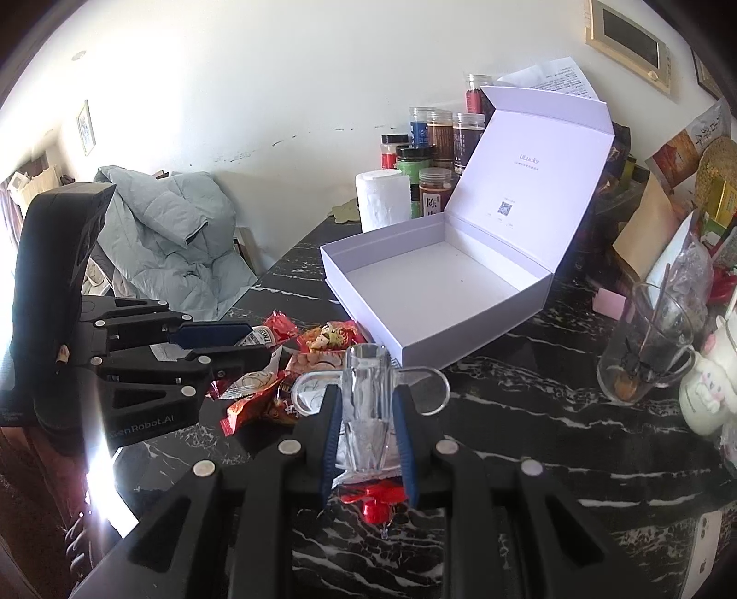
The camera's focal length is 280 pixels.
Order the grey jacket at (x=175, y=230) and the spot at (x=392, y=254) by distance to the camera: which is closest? The spot at (x=392, y=254).
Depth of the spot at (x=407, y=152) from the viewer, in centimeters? 45.5 centimeters.
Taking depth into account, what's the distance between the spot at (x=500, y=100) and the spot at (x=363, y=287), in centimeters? 38.9 centimeters.
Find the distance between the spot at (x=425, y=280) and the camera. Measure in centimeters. 39.0 centimeters.
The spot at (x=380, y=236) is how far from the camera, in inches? 16.4 inches.
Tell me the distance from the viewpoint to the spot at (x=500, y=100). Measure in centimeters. 31.7 centimeters.
